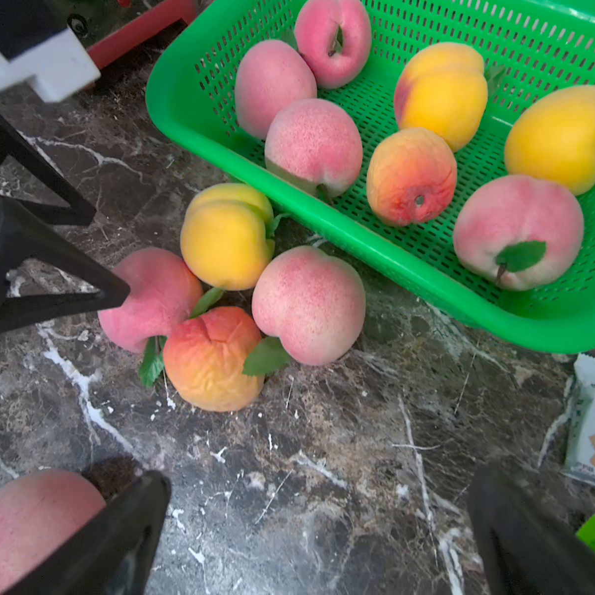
If the gripper swept sideways toward the pink peach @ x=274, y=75, which of its sides, left or right, would the gripper reach last, as seen from the camera?
Left.
If the pink peach were removed, would the number of items to the right of the gripper, from the camera's view, go down?
No.
